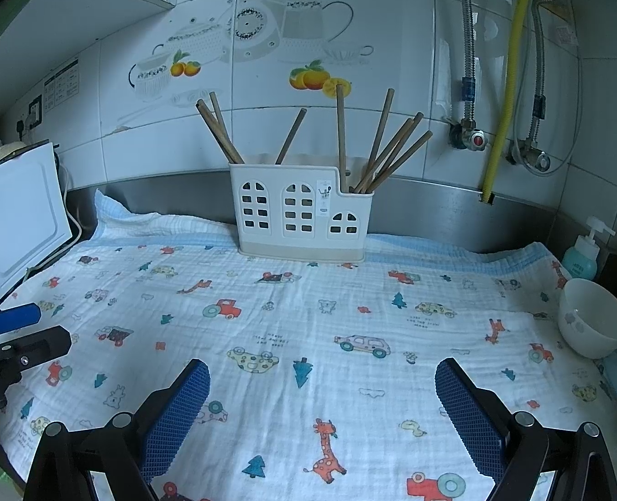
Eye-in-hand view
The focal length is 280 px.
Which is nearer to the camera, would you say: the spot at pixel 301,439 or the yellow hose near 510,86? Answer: the spot at pixel 301,439
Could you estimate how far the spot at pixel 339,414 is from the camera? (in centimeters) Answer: approximately 19.5cm
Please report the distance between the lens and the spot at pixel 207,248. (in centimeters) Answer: approximately 44.3cm
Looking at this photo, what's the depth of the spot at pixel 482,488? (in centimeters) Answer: approximately 11.9cm
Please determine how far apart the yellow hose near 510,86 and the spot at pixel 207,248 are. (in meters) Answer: approximately 0.568m
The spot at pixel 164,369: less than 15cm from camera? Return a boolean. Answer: false
